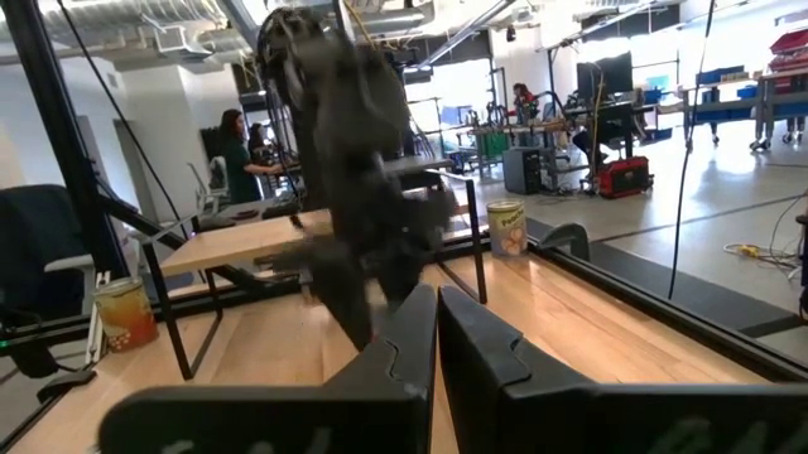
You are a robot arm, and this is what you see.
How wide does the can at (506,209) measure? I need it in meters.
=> Somewhere near 0.063 meters.
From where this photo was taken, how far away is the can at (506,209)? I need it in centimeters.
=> Looks like 71.9 centimeters.
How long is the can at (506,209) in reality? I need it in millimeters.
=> My estimate is 100 millimeters.
